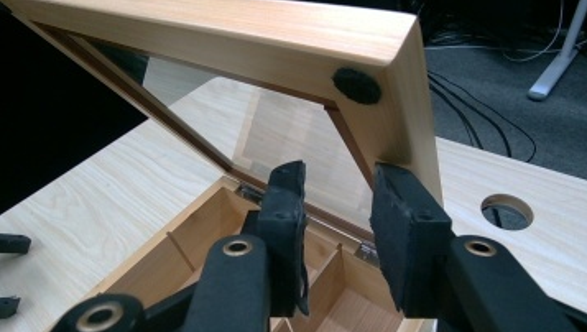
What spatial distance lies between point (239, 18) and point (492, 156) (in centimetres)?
42.5

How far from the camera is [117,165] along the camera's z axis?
1.779 feet

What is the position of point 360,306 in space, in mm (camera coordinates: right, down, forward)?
(60, 124, 313)

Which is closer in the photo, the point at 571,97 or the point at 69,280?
the point at 69,280

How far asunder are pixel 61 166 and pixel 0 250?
656 millimetres

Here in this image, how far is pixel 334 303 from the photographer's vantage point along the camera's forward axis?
0.315 meters

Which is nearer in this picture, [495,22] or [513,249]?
[513,249]

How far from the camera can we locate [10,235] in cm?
43.0

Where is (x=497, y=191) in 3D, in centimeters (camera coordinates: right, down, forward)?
(22.7, 2.8, 38.6)

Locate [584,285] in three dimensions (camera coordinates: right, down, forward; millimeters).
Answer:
(252, 103, 296)

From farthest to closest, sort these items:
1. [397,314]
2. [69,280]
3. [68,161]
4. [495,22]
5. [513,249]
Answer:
[495,22] → [68,161] → [69,280] → [513,249] → [397,314]

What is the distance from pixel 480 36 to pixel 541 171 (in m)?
1.804

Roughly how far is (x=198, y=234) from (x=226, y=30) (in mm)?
292

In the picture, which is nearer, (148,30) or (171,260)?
(148,30)

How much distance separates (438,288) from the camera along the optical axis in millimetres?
74

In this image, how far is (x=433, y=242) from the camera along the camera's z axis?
2.81 inches

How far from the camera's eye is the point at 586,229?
33.3cm

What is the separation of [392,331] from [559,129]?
4.536 ft

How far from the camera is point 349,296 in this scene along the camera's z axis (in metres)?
0.321

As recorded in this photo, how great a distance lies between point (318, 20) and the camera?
0.076 metres

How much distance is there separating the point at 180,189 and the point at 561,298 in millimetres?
428

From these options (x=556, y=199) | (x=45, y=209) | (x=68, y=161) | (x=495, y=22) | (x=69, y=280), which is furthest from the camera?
(x=495, y=22)

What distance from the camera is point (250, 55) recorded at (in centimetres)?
8.8
